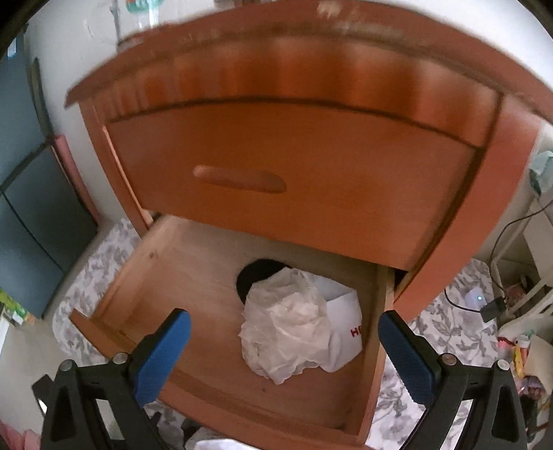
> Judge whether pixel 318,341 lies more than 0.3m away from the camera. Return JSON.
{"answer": false}
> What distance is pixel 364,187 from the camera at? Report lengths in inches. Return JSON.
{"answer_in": 6.5}
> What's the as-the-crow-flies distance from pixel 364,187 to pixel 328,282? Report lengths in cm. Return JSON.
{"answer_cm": 17.0}
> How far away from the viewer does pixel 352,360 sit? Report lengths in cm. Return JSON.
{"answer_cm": 23.4}
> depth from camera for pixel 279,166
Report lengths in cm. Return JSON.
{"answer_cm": 18.3}
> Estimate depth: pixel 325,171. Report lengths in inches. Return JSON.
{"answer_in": 6.7}
